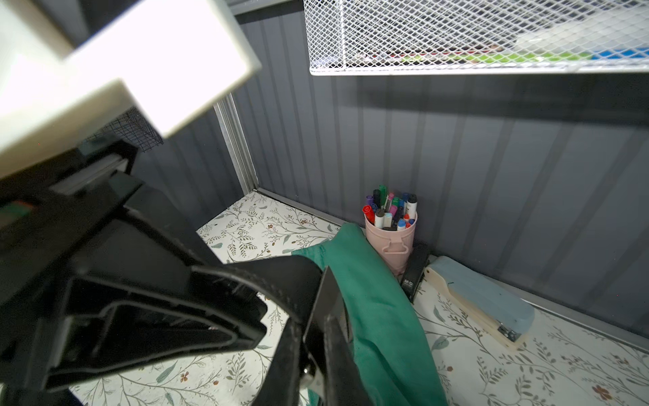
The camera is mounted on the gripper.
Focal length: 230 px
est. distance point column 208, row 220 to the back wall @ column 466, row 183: 70.0 centimetres
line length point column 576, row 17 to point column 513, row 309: 31.5 centimetres
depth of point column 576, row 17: 17.4 centimetres
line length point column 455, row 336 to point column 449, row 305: 4.9 centimetres
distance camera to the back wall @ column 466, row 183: 38.3 centimetres
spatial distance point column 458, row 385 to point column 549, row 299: 23.9 centimetres
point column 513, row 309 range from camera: 31.5 centimetres
